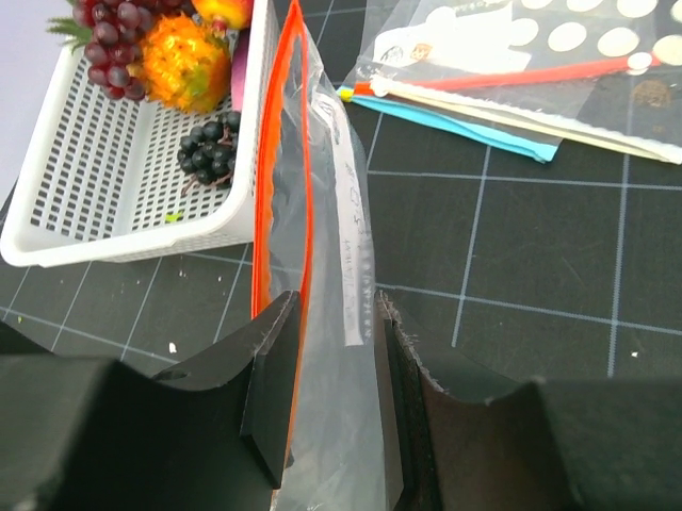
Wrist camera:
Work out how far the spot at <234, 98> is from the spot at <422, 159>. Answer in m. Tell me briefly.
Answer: The estimated distance from the spot at <422, 159> to the spot at <234, 98> is 0.213 meters.
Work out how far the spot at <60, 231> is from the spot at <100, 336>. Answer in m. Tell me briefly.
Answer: The estimated distance from the spot at <100, 336> to the spot at <60, 231> is 0.117 meters.
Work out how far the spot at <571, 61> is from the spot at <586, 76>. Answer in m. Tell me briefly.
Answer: The estimated distance from the spot at <586, 76> to the spot at <571, 61> is 0.021 meters.
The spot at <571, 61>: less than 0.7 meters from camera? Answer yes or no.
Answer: Yes.
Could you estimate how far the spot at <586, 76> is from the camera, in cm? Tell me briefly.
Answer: The spot at <586, 76> is at a depth of 35.3 centimeters.
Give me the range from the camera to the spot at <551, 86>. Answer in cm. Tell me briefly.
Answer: From the viewpoint of this photo, the spot at <551, 86> is 36.1 centimeters away.
